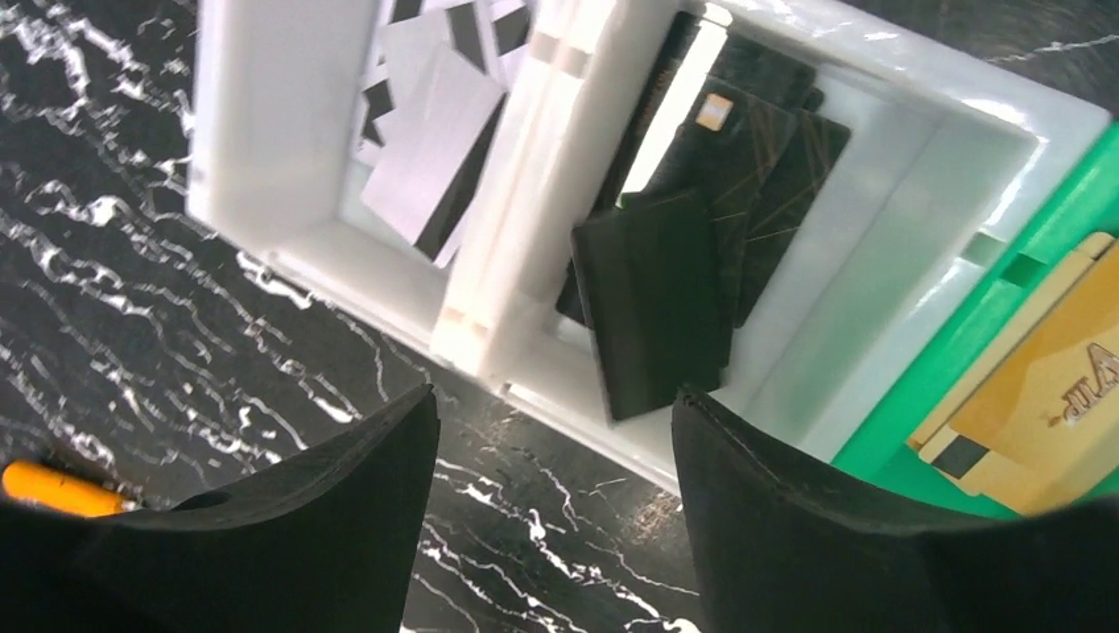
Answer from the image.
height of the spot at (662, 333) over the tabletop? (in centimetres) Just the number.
3.1

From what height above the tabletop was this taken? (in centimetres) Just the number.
24.0

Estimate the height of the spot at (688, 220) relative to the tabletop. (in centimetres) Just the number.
2.4

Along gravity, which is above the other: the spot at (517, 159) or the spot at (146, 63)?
spot at (517, 159)

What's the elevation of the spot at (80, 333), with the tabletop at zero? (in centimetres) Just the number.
0.0

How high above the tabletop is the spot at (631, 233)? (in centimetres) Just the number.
3.0

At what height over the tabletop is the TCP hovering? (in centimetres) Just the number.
11.6

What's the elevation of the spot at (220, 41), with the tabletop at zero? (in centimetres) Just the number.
7.9

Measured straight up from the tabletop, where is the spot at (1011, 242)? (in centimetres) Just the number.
8.2

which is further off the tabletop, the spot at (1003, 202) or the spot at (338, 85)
spot at (1003, 202)

